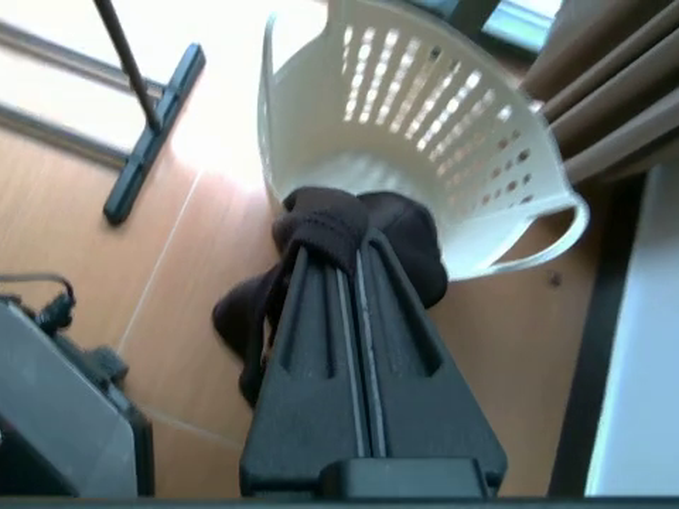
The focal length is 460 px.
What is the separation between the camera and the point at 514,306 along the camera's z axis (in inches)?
34.74

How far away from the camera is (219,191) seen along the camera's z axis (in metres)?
0.833

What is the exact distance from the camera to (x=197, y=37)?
0.878 metres

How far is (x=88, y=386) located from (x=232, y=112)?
22.18 inches

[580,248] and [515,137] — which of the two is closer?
[515,137]

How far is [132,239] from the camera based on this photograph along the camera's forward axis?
0.794m

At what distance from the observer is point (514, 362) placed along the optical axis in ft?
2.830

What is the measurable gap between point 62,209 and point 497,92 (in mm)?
765

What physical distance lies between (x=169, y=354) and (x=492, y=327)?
589 millimetres

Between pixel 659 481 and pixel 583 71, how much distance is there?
67.1 cm

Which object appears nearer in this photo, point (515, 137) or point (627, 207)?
point (515, 137)

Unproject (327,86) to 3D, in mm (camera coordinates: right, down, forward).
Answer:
(-21, -290, 788)

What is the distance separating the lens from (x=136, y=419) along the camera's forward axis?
52.9cm

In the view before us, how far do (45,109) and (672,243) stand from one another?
1.134 metres

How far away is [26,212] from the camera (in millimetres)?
774

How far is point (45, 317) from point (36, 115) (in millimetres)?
466

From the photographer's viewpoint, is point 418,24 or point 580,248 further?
point 580,248

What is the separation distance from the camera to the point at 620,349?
83.1 cm

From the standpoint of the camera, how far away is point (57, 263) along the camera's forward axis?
76.8cm

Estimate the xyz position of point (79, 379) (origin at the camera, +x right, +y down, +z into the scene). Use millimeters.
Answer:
(-300, 145, 504)

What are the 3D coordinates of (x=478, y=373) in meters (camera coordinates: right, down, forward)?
(0.254, 0.219, 0.850)
